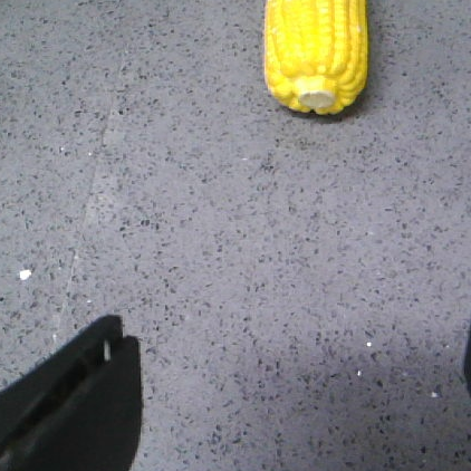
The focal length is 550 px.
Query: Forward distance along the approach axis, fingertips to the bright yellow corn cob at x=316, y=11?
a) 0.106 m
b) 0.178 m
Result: b
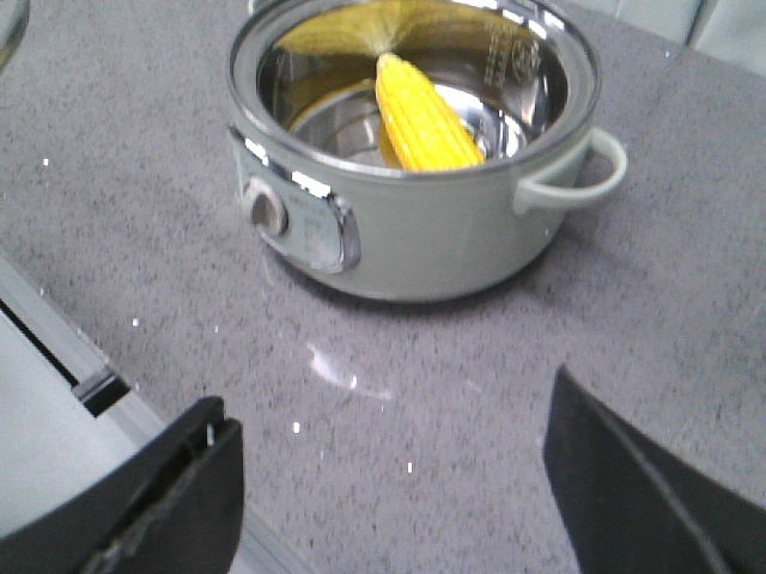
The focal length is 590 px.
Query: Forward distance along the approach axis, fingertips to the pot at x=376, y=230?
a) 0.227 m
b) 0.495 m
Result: a
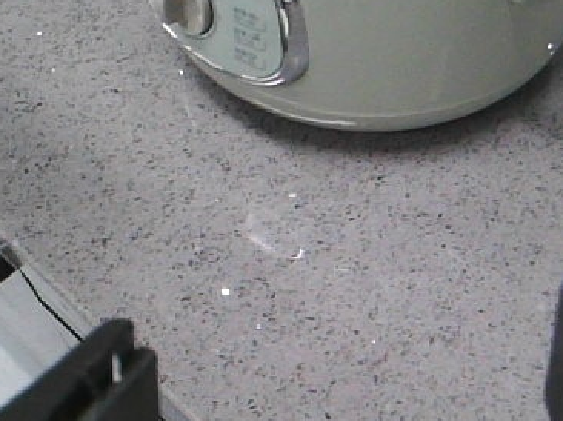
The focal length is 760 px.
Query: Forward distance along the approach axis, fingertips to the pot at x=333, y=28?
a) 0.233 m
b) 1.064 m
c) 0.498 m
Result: a
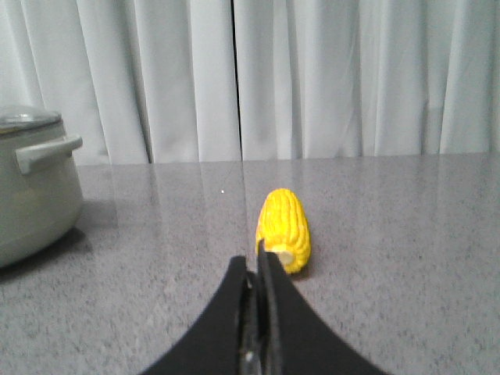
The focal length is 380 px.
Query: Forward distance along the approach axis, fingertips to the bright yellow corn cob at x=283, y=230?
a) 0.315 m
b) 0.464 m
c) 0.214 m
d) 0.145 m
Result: c
